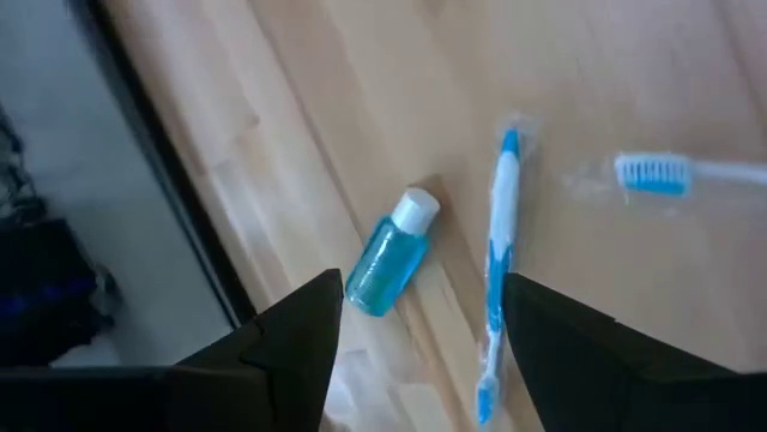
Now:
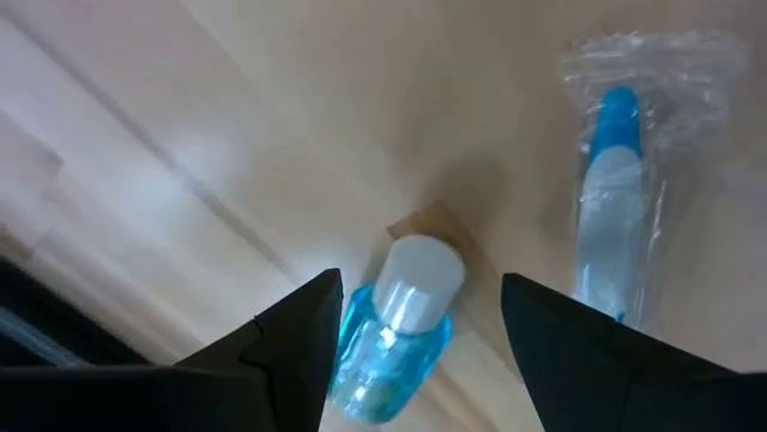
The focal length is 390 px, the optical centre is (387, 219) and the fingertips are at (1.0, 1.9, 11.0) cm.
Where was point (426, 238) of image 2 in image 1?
[423, 189]
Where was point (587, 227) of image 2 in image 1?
[495, 198]
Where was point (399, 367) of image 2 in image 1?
[392, 262]
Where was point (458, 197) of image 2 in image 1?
[444, 172]
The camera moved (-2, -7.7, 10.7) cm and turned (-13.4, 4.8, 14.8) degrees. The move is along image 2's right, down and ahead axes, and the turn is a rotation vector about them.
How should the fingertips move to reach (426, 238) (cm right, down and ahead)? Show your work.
Match in image 1: (423, 189)
Lens distortion: small
Corrected for the turn = (423, 189) rotated by (13.4, -4.8, -14.8) degrees = (370, 91)
Disparity in y = 91 − 238 = -147 px
Pixels from centre = 91 − 219 = -128 px
Depth = (focal length × move down − pixels from centre × move ahead) / disparity = (390 × (-7.7) − (-128) × 10.7) / (-147) = (-3003 − (-1369.6)) / (-147) = -1633.4 / (-147) = 11.1 cm
Right of the camera = (x − centre x) × depth / focal length = (426 − 387) × 11.1 / 390 = 1.1 cm
Down from the camera = (y − centre y) × depth / focal length = (238 − 219) × 11.1 / 390 = 0.5 cm
From the fingertips = (right, down, depth) − fingertips = (1.1, 0.5, 11.1) − (1.0, 1.9, 11.0) = (0.1, -1.4, 0.1) cm
Between the fingers? maybe
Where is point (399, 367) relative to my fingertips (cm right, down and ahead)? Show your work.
Match in image 1: (392, 262)
Lens distortion: small
Corrected for the turn = (392, 262) rotated by (13.4, -4.8, -14.8) degrees = (359, 173)
Disparity in y = 173 − 367 = -194 px
Pixels from centre = 173 − 219 = -46 px
Depth = (focal length × move down − pixels from centre × move ahead) / disparity = (390 × (-7.7) − (-46) × 10.7) / (-194) = (-3003 − (-492.2)) / (-194) = -2510.8 / (-194) = 12.9 cm
Right of the camera = (x − centre x) × depth / focal length = (399 − 387) × 12.9 / 390 = 0.4 cm
Down from the camera = (y − centre y) × depth / focal length = (367 − 219) × 12.9 / 390 = 4.9 cm
From the fingertips = (right, down, depth) − fingertips = (0.4, 4.9, 12.9) − (1.0, 1.9, 11.0) = (-0.6, 3.0, 1.9) cm
Between the fingers? no
